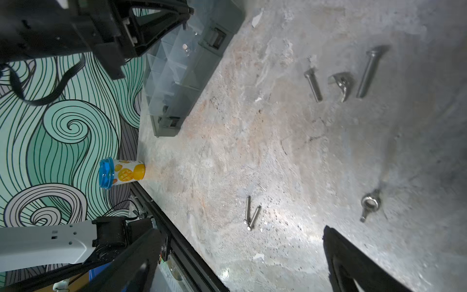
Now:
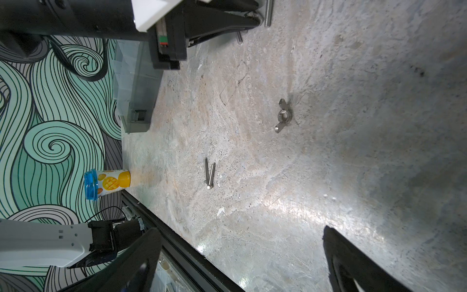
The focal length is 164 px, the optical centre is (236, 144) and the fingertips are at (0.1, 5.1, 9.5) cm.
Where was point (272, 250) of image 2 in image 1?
out of view
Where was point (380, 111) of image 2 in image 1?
out of view
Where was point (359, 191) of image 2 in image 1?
out of view
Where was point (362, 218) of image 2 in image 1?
out of view
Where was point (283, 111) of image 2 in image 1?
[371, 199]
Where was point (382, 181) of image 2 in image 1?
out of view
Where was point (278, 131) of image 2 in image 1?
[363, 220]
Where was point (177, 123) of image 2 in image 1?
[216, 144]
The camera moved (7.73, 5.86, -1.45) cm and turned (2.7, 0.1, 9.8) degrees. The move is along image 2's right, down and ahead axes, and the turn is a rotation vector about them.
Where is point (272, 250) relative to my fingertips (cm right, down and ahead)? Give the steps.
Match in image 1: out of view, so can't triangulate
Estimated depth: about 17.3 cm
Right of the camera: about 3.8 cm
Down from the camera: about 10.5 cm
Offset = (right, down, depth) - fingertips = (3.8, 10.5, 17.3) - (0.1, 5.1, 9.5) = (3.7, 5.4, 7.8) cm
Between the fingers? no
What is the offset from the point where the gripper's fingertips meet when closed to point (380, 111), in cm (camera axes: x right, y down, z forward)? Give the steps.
Match in image 1: out of view, so can't triangulate
Estimated depth: about 10.9 cm
Right of the camera: about 9.5 cm
Down from the camera: about -2.0 cm
Offset = (right, down, depth) - fingertips = (9.5, -2.0, 10.9) - (0.1, 5.1, 9.5) = (9.4, -7.1, 1.4) cm
Between the fingers? no
